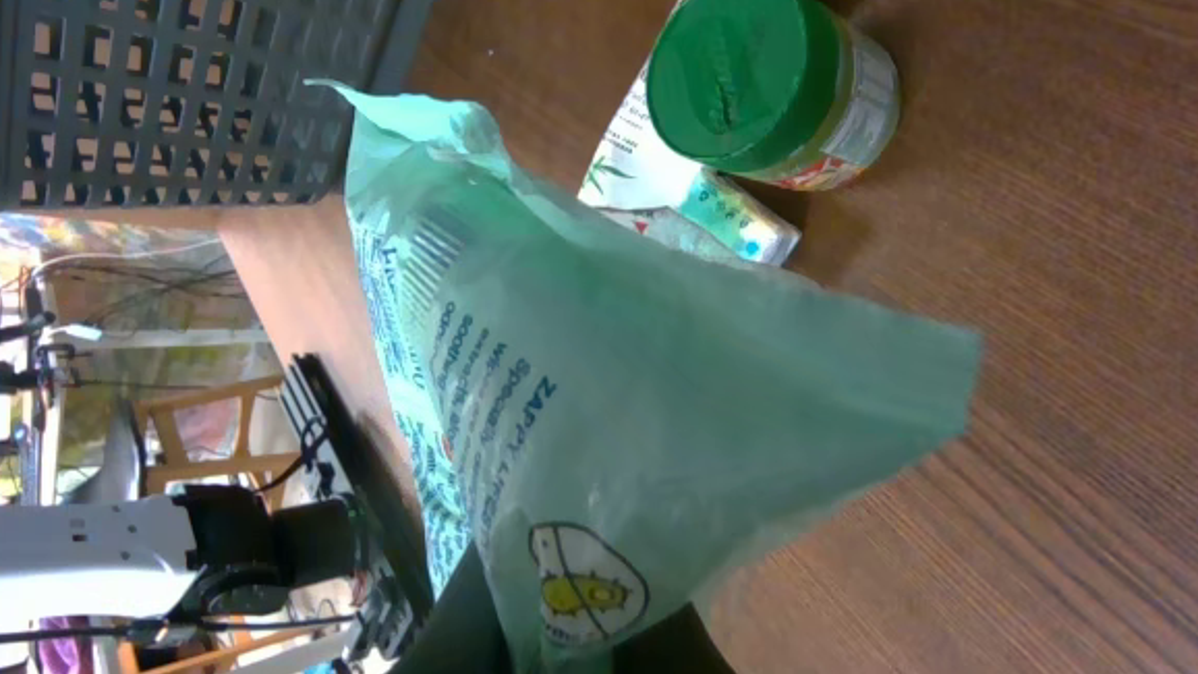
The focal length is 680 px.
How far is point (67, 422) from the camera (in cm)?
199.1
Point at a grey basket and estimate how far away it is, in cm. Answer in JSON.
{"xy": [144, 40], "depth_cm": 41.0}
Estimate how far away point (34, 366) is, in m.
1.952
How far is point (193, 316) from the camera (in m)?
2.461
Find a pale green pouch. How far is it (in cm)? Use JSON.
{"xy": [660, 395], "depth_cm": 7.0}
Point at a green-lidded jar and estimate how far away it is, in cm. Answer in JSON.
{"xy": [776, 102], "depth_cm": 21.8}
